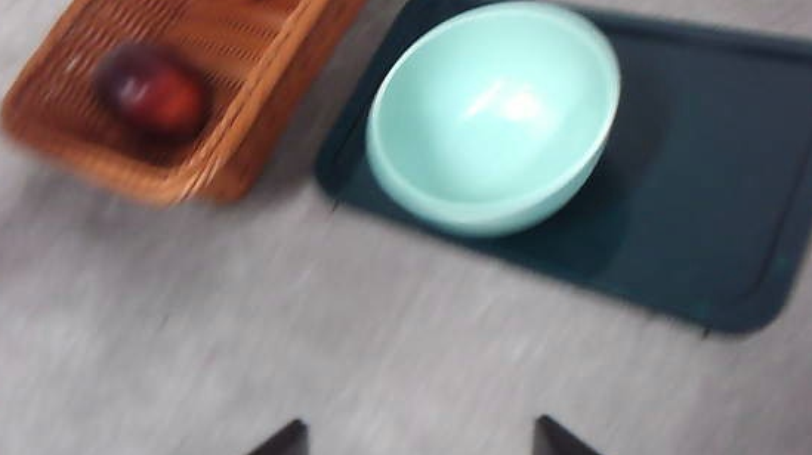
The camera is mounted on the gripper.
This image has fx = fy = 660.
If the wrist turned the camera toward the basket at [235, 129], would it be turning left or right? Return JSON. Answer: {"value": "left"}
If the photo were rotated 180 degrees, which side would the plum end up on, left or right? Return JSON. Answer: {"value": "right"}
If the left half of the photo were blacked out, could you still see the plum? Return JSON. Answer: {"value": "no"}
